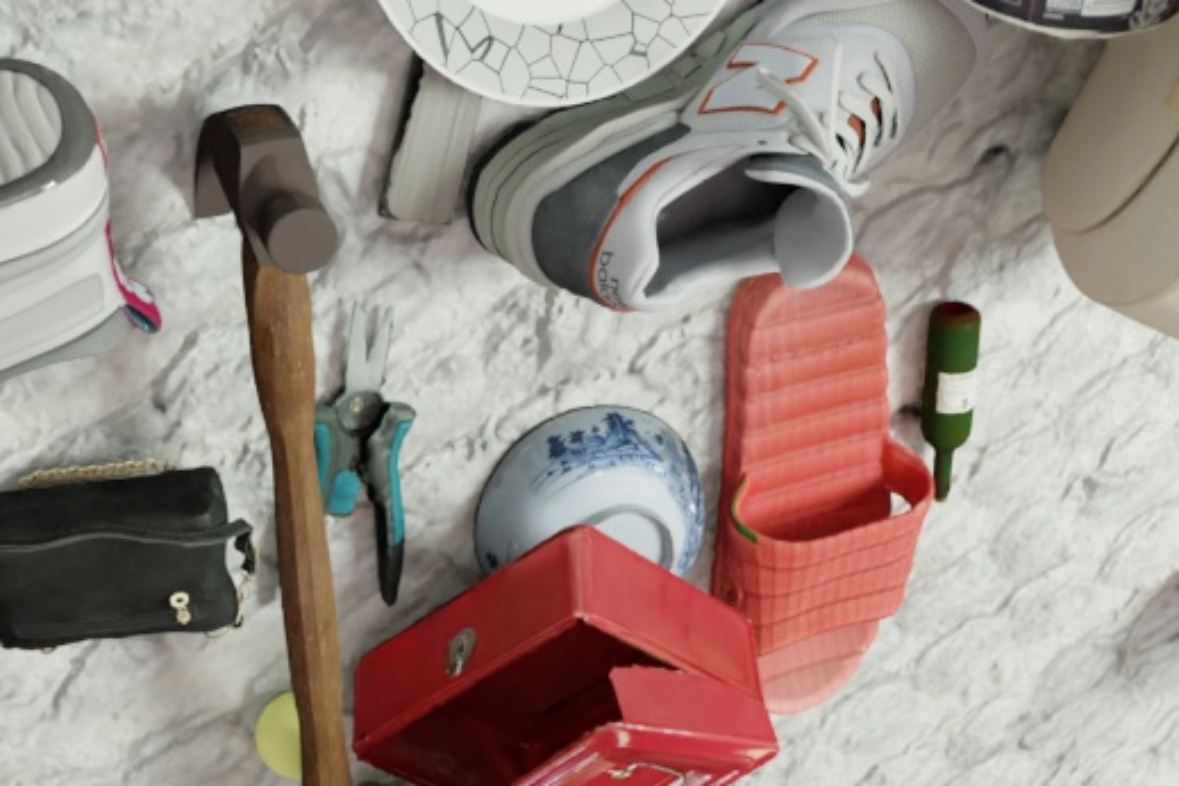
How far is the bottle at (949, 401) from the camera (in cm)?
100.1
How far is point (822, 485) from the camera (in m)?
0.95
